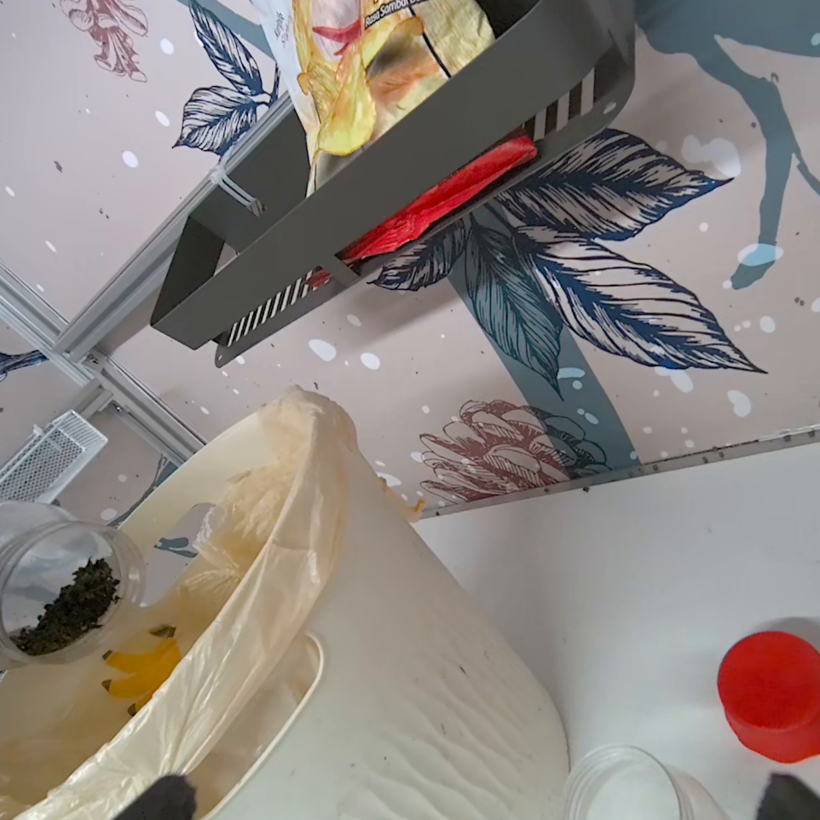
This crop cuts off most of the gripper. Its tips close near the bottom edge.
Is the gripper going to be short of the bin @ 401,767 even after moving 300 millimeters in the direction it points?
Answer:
No
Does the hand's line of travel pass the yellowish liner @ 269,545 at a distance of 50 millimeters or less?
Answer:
No
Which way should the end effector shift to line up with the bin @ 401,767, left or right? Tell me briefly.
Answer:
Easy: left.
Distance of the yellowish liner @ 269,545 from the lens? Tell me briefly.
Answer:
Roughly 243 millimeters.
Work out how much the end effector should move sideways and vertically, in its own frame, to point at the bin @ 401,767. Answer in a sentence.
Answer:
The in-plane displacement from the gripper axis to the bin @ 401,767 amounts to 37 millimeters to the left and 169 millimeters down.
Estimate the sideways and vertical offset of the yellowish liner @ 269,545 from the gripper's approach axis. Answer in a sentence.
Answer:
The gripper should go 87 millimeters to the left and 45 millimeters down.
